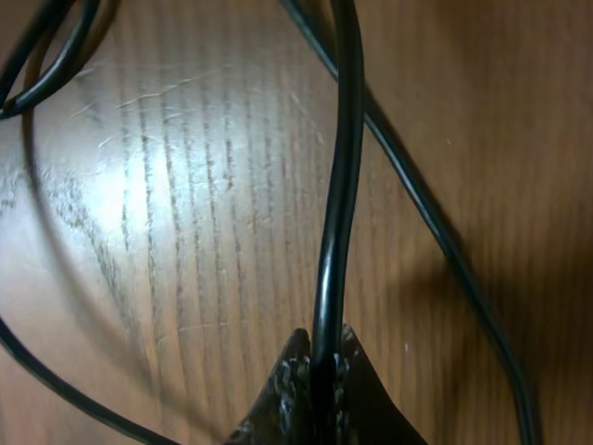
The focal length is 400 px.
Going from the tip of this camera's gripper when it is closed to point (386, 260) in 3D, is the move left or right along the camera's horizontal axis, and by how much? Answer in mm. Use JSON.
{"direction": "right", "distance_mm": 26}

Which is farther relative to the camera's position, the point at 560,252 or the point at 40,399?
the point at 40,399

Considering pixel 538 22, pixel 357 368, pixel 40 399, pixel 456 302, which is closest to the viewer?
pixel 357 368

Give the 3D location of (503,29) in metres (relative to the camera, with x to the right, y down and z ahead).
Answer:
(0.059, -0.055, 0.111)

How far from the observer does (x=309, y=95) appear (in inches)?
4.88

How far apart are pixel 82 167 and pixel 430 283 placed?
0.13 metres

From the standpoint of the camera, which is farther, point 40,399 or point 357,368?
point 40,399

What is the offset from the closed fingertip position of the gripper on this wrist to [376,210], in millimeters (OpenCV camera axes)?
(23, -38, 33)

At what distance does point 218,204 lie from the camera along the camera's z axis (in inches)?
5.39

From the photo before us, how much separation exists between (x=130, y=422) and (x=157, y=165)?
0.10m

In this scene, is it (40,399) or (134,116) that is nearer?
(134,116)

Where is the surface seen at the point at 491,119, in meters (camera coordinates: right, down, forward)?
(0.058, -0.031, 0.116)

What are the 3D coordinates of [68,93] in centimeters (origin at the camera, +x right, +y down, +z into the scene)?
(-7.8, -4.4, 13.8)

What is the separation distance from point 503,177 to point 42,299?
172 mm

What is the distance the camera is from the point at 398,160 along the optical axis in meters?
0.12

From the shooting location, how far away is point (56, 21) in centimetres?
13.3

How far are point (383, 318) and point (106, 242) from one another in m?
0.10

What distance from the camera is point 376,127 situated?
0.396ft

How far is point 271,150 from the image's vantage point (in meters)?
0.13

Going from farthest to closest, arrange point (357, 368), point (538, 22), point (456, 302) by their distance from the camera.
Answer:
point (456, 302) > point (538, 22) > point (357, 368)

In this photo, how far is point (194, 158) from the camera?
13.5cm

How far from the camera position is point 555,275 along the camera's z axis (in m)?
0.12

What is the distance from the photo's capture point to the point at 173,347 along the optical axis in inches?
6.00

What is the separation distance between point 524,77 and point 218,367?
5.53 inches

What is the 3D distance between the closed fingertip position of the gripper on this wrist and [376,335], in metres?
0.05

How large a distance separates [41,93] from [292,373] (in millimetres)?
129

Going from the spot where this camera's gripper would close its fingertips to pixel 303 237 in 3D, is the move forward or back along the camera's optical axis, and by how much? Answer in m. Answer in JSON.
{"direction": "forward", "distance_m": 0.039}
